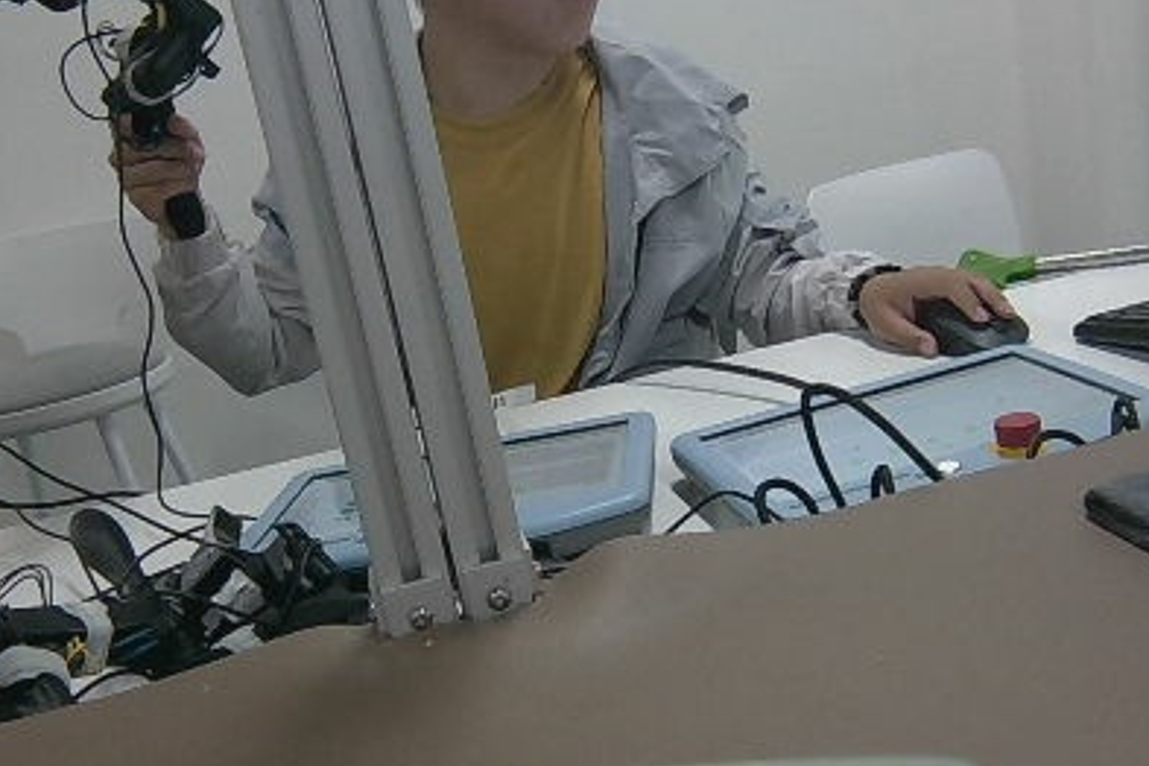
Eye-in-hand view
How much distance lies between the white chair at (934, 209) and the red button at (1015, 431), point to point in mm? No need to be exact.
1273 millimetres
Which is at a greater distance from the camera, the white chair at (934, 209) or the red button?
the white chair
